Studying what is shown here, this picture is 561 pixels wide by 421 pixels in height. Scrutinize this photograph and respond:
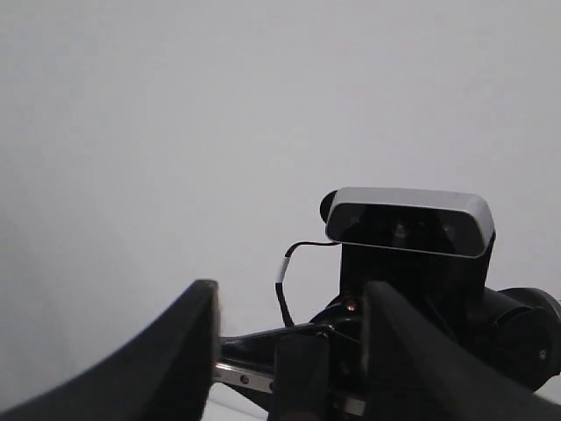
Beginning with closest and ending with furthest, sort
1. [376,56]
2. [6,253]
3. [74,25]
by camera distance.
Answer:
1. [376,56]
2. [74,25]
3. [6,253]

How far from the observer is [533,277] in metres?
0.57

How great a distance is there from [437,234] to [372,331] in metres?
0.10

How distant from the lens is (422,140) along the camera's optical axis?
0.58m

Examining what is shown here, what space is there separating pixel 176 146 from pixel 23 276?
41.7cm

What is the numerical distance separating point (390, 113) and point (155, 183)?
39.0 centimetres

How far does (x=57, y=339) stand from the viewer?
827 millimetres

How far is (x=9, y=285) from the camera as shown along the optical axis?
83.8cm

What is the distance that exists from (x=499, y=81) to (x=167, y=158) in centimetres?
48.9

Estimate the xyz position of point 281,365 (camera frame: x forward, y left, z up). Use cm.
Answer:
(15.3, 0.0, -6.1)

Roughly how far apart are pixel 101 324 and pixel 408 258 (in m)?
0.73

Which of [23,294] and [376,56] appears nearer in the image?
[376,56]

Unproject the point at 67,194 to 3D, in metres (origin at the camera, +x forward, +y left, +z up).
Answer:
(0.767, 0.375, -0.005)

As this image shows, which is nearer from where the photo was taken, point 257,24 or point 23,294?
point 257,24

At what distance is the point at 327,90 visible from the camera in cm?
60.8

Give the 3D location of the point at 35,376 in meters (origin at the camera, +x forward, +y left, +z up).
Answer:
(0.862, 0.485, -0.365)

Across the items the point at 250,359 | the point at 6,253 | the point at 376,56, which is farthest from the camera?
the point at 6,253

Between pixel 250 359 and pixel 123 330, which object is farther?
pixel 123 330

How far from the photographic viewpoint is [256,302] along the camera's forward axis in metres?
0.70

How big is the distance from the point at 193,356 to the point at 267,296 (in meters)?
0.61

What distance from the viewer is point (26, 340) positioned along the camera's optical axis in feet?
2.78

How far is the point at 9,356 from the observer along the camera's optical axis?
872 mm

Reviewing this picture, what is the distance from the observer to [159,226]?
731 mm
